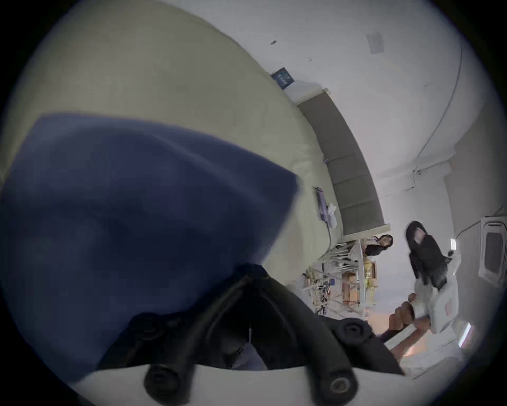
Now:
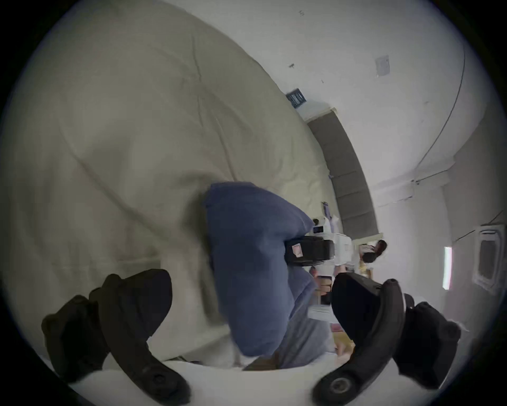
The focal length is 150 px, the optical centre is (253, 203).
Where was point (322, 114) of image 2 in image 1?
[313, 95]
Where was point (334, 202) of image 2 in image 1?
[330, 189]
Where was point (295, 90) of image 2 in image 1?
[281, 70]
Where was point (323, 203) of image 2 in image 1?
[316, 188]
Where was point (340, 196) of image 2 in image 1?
[337, 182]
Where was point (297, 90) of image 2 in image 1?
[283, 69]
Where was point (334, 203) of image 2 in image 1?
[331, 191]
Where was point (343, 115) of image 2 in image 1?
[336, 96]
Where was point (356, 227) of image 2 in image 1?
[358, 218]
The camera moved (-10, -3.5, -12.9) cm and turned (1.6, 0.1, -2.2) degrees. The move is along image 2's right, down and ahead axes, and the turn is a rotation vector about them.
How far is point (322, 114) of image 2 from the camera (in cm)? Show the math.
Match in image 1: (313, 95)
Lens distortion: too large to triangulate
Estimated depth ≈ 116.5 cm
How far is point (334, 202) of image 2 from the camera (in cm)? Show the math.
Match in image 1: (330, 189)
Lens distortion: too large to triangulate
Estimated depth ≈ 94.1 cm
